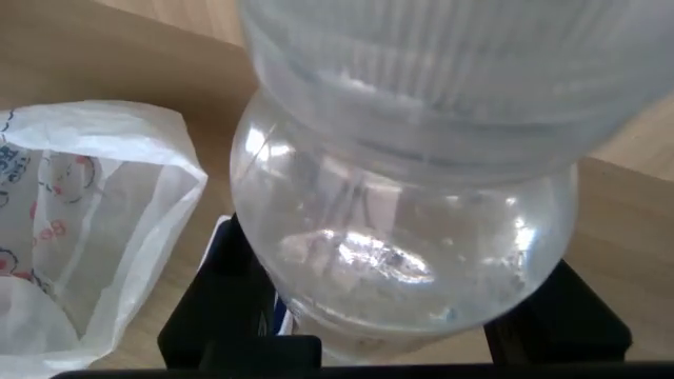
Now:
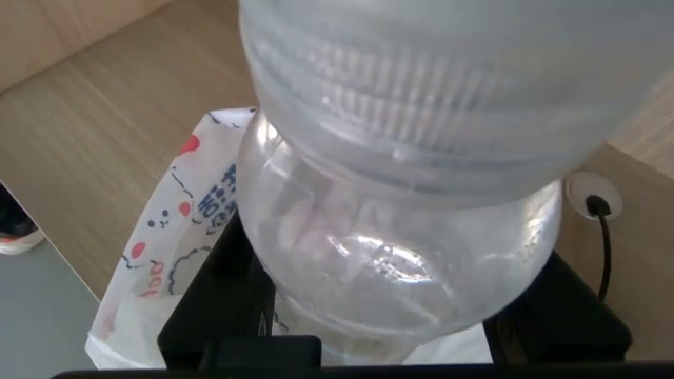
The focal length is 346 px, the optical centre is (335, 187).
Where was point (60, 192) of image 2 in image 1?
out of view
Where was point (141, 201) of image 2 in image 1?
out of view
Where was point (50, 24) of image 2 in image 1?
out of view
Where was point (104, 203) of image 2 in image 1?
out of view
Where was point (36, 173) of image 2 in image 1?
out of view
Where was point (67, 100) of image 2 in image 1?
out of view
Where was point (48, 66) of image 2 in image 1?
out of view
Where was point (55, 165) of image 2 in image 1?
out of view
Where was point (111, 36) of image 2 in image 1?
out of view
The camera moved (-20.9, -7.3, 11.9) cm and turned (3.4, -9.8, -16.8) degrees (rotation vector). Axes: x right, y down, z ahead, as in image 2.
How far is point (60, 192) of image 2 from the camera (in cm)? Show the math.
Same point in image 1: out of view, so can't triangulate
Depth ≈ 34.3 cm
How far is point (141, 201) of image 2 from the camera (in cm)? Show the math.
Same point in image 1: out of view, so can't triangulate
Depth ≈ 33.9 cm
